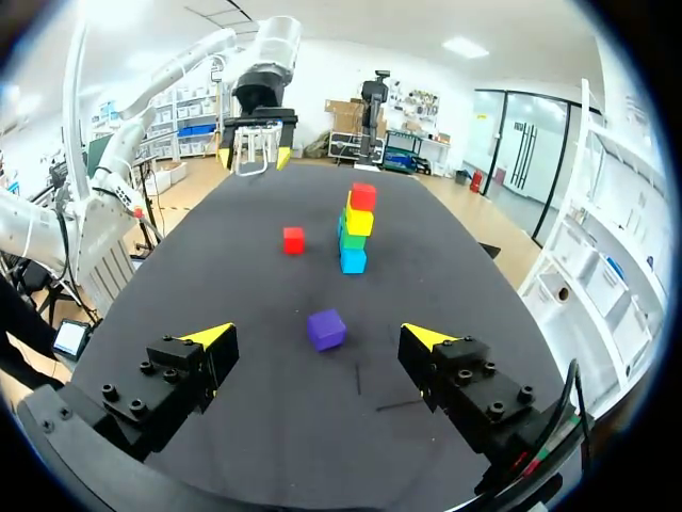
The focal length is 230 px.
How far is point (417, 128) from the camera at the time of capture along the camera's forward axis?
4.01 metres

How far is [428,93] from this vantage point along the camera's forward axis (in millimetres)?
3554

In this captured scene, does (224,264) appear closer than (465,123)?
Yes

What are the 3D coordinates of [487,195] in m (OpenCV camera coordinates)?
(3.398, -1.113, 3.779)

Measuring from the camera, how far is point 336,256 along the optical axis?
0.36m

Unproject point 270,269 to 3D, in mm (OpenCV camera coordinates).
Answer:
(-81, 30, 318)

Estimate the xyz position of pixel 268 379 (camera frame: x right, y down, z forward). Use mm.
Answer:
(-56, 126, 185)

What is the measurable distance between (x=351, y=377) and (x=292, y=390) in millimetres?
59

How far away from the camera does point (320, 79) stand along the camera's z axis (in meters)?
3.52

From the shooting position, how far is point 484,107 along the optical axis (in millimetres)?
3249

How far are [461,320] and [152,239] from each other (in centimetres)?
206.1

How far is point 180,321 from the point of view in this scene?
8.65 inches

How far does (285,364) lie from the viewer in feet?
0.66

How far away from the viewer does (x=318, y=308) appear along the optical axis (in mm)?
268

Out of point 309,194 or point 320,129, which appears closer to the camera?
point 309,194

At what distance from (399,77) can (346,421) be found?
5.12 m

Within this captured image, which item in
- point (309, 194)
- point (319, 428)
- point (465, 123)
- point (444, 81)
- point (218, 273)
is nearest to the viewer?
point (319, 428)

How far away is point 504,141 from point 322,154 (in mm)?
3775

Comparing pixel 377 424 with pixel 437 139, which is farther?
pixel 437 139

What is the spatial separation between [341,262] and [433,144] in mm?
4984

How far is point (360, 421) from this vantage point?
0.514ft

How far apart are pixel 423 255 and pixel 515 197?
168.67 inches

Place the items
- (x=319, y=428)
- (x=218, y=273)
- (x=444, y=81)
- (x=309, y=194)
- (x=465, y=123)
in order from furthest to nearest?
(x=465, y=123), (x=444, y=81), (x=309, y=194), (x=218, y=273), (x=319, y=428)
